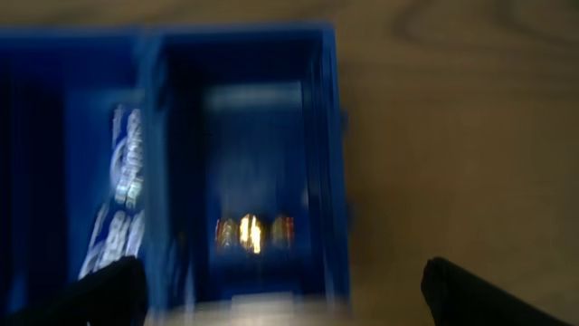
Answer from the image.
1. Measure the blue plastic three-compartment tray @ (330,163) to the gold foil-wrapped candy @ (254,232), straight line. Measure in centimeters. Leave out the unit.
9.8
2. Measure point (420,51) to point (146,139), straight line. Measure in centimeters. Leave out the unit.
23.1
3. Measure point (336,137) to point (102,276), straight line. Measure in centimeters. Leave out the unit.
11.9
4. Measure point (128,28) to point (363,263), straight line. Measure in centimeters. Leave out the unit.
26.6
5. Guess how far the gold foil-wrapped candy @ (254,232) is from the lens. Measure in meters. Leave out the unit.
0.227
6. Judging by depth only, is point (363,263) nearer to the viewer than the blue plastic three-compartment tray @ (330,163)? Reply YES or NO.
NO.
